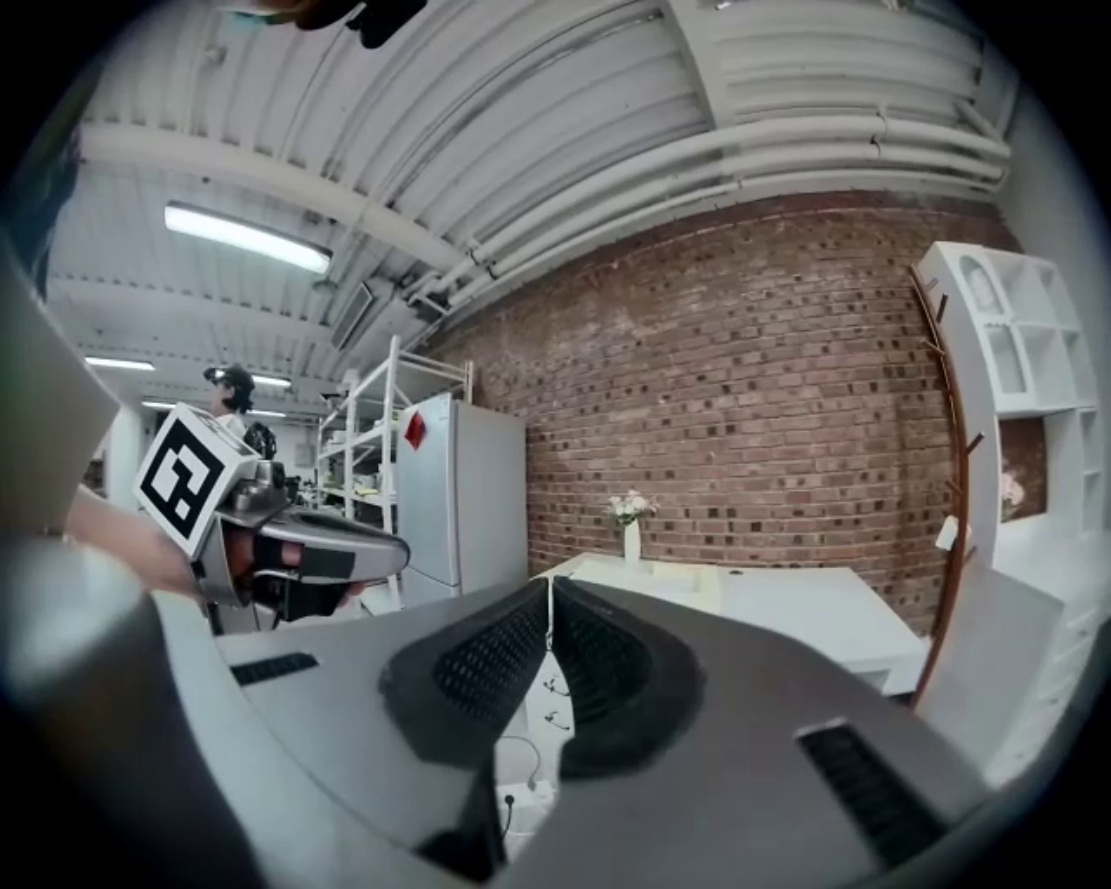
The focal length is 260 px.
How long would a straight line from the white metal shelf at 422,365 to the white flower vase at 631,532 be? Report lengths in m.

1.602

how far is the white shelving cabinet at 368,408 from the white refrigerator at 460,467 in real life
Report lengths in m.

1.671

